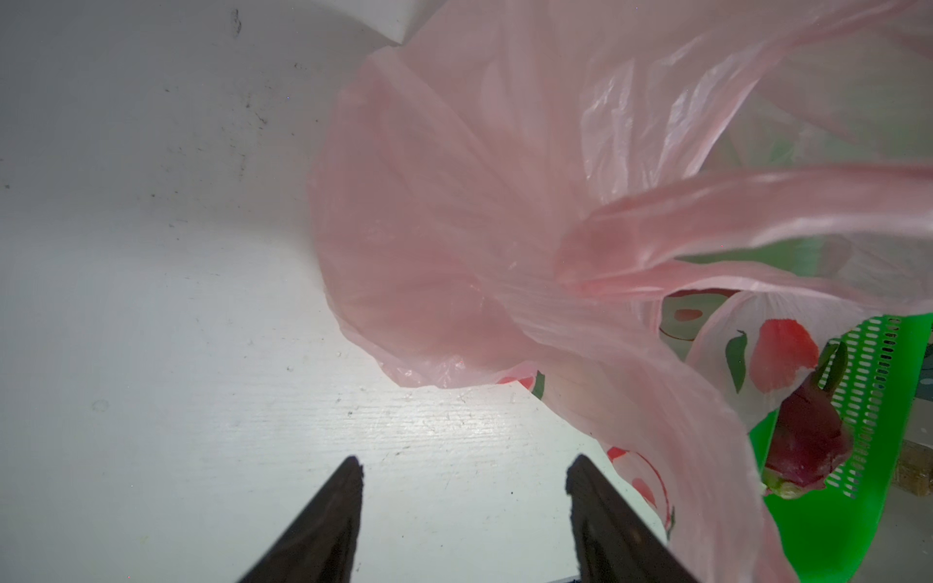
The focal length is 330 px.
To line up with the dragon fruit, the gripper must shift right.
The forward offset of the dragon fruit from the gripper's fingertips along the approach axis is one hundred twenty-nine millimetres.
